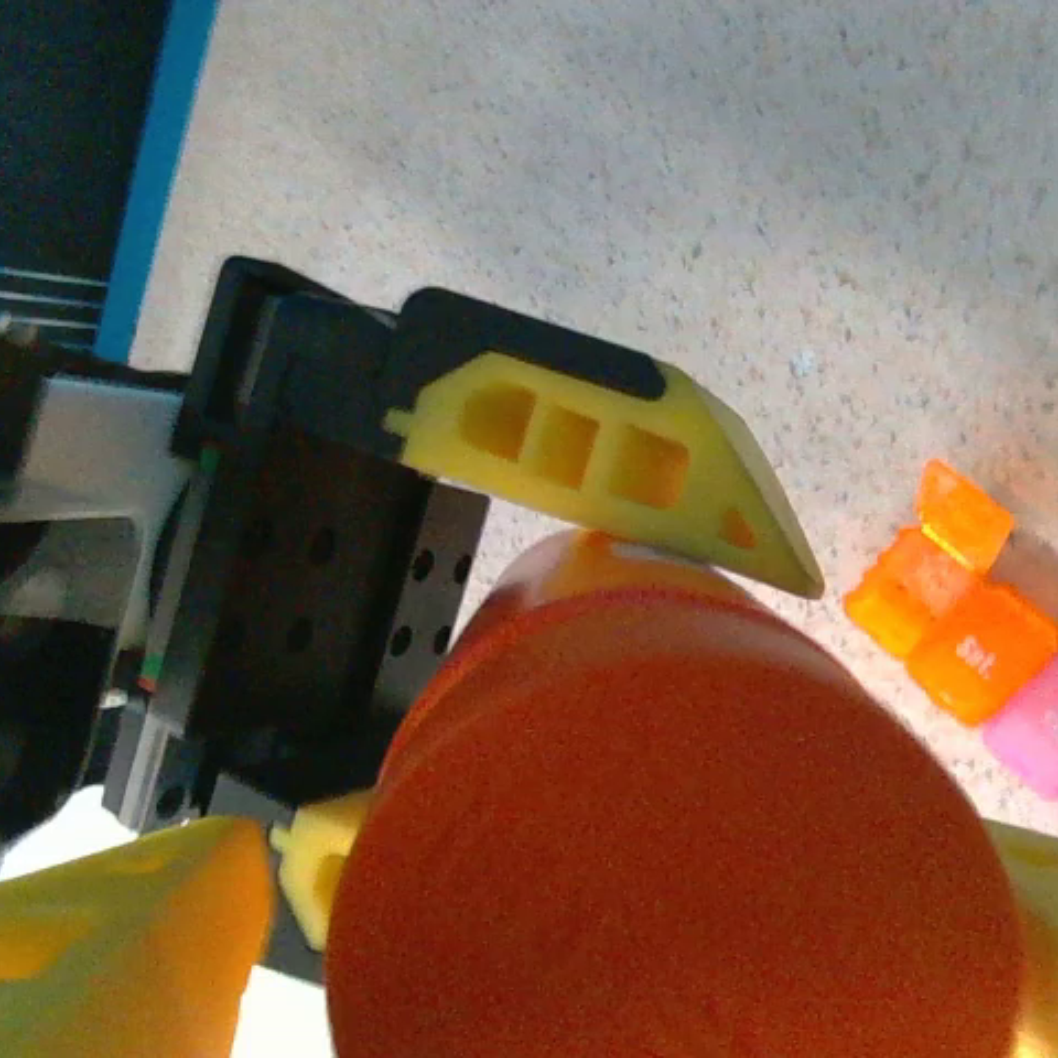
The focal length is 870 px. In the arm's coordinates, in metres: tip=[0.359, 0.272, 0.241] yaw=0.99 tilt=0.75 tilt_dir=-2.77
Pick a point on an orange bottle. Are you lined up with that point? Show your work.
Orange bottle: at (649, 836)
Spot straight below the gripper: (999, 619)
Offset right in the image ≈ 0.023 m, ignoring height (the point only appears left of the landing spot because of the viewpoint)
Offset up in the image ≈ 0.015 m, ignoring height (the point only appears below the landing spot because of the viewpoint)
Image right, in the arm's axes = (cos(yaw), sin(yaw)) = (cos(0.99), sin(0.99)) = (0.549, 0.836)
Image up, in the arm's axes = (-sin(yaw), cos(yaw)) = (-0.836, 0.549)
Move = offset right × image right + offset up × image up = 0.023 × (0.549, 0.836) + 0.015 × (-0.836, 0.549) = (0.000, 0.027) m
Target = tip + move = (0.359, 0.272) + (0.000, 0.027) = (0.359, 0.299) m
Length of the move = √(0.000² + 0.027²) = 0.027 m
Lined up (within 0.02 m)? 0.027 ≥ 0.02, so no
